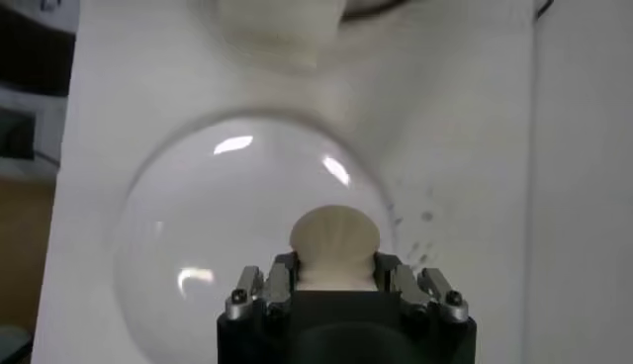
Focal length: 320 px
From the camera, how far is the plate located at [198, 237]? 37.1 cm
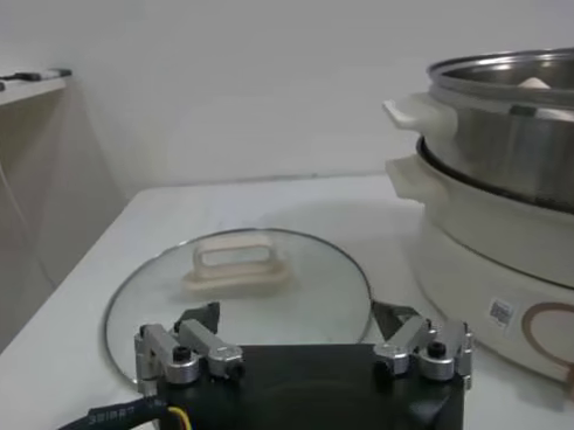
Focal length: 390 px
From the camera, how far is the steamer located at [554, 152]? 23.1 cm
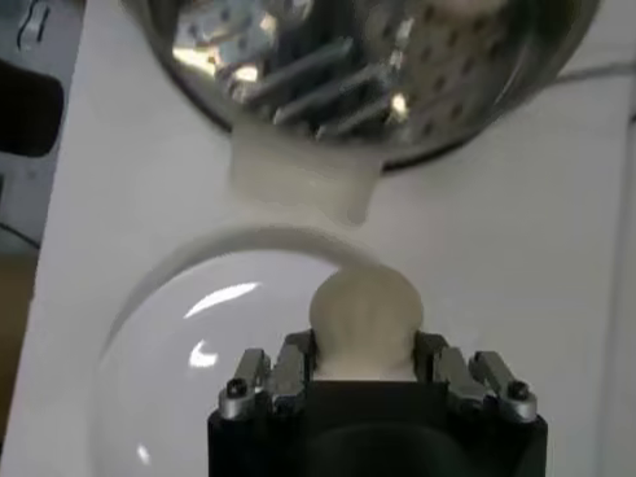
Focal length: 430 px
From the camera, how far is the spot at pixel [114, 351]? 38.8 cm
